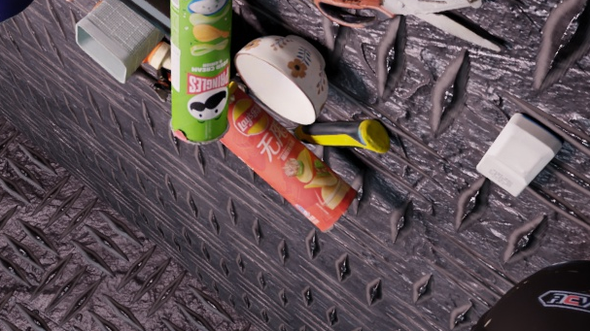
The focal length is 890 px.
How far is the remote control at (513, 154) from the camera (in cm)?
83.1
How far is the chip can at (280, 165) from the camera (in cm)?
113.2
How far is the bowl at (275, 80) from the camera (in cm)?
99.6
